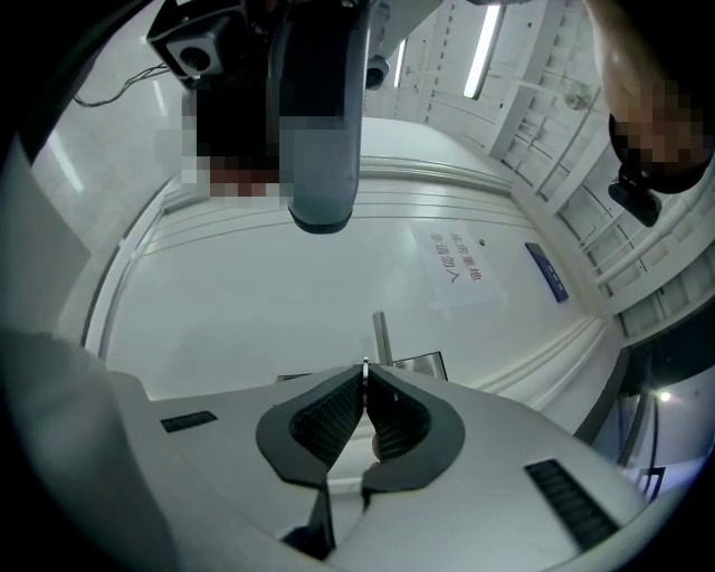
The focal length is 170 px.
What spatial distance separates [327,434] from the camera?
0.205 feet

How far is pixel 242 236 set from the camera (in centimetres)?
44.6

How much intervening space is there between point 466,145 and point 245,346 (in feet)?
6.562

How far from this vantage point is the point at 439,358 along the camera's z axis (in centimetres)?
31.9

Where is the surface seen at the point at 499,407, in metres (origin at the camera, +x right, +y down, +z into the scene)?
(0.054, 0.048, 0.046)

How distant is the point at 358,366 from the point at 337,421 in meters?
0.035

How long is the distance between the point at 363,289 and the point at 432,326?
17.7 cm

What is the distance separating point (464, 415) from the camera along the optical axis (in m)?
0.047

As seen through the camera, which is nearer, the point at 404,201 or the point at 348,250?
the point at 348,250

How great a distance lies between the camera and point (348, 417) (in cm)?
7.7

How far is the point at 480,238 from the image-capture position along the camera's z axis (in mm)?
511

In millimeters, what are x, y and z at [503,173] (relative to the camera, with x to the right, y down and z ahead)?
(1053, -834, 901)

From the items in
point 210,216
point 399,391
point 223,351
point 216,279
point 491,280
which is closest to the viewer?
point 399,391

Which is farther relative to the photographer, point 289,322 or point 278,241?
point 278,241

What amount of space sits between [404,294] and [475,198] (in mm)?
655

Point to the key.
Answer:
(365, 365)

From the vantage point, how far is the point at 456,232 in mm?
509

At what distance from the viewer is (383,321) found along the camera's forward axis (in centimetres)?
28.9
